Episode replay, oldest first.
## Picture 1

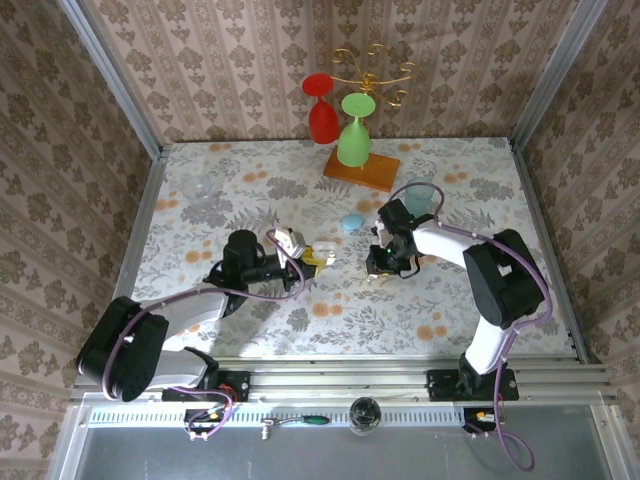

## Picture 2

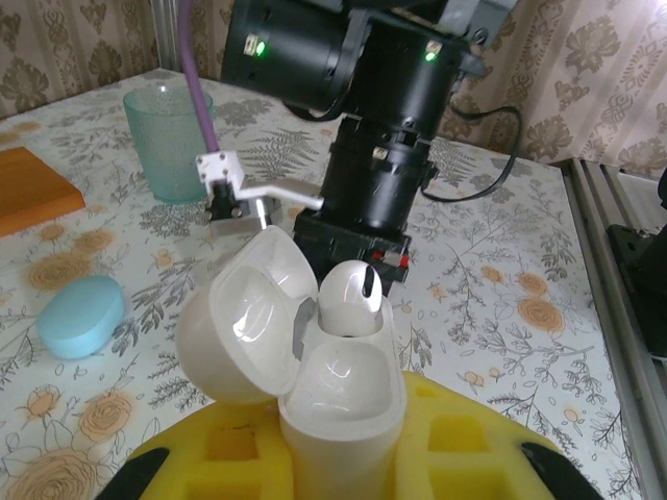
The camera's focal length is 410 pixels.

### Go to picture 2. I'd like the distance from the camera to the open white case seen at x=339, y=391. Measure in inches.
3 in

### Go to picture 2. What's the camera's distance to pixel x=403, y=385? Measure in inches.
3 in

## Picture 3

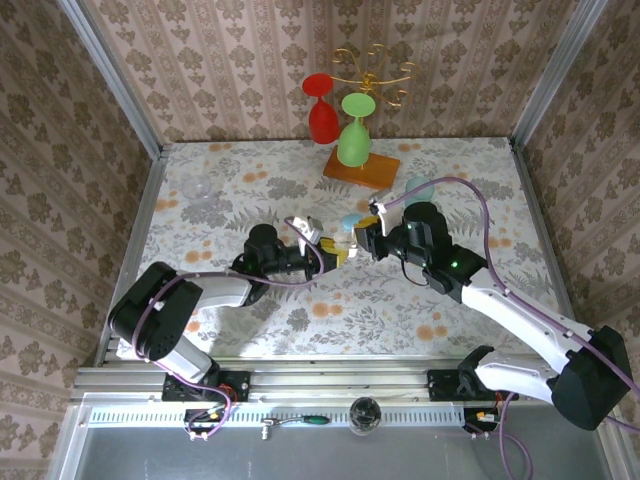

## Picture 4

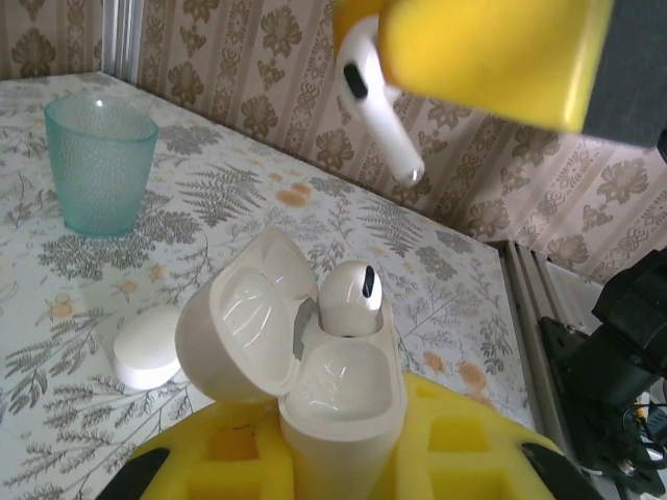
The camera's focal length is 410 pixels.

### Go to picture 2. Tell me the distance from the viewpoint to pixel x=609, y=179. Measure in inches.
23 in

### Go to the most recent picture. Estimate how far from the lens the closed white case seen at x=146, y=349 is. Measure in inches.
10 in

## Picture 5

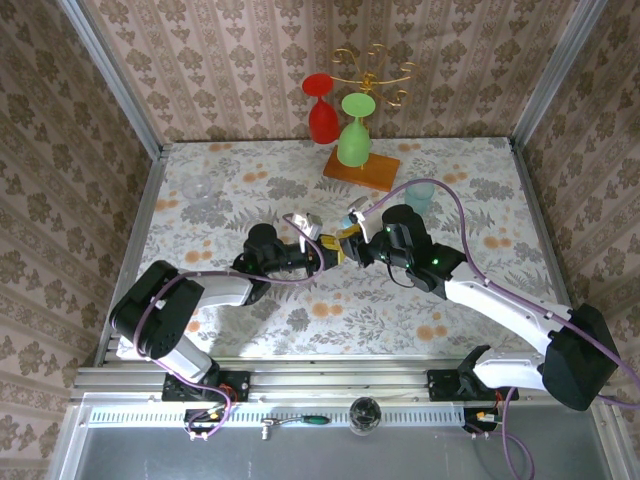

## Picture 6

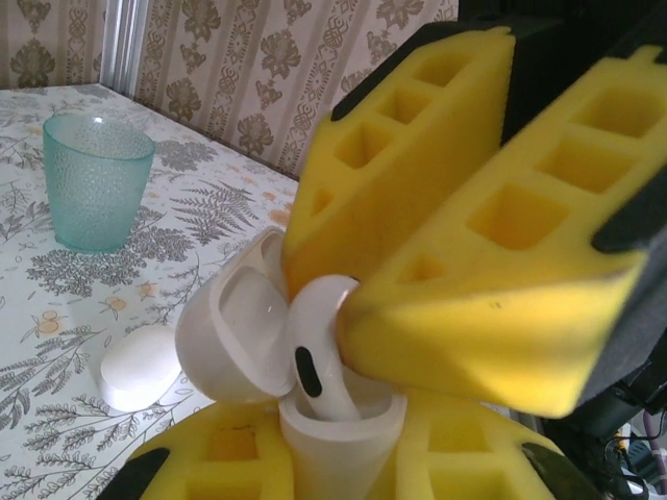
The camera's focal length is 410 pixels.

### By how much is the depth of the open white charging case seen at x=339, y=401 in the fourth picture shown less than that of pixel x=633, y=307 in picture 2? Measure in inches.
12 in

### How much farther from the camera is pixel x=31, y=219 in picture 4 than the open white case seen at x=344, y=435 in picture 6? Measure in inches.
11 in

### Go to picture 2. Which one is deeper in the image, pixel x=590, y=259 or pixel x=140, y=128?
Pixel x=590, y=259

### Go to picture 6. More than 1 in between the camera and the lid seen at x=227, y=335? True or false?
True

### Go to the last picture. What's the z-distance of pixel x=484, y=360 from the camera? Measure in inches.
2 in

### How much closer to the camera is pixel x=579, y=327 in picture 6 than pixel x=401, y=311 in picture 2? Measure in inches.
11 in

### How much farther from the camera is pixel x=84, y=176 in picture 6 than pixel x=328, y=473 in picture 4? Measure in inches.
9 in

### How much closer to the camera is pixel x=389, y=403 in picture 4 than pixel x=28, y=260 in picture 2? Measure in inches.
10 in

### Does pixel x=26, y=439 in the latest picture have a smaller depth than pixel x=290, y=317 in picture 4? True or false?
False

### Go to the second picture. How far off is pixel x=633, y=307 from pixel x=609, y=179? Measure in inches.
12 in

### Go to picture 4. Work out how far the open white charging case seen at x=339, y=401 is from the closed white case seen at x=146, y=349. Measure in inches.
9 in

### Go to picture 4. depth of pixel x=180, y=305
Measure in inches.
13 in

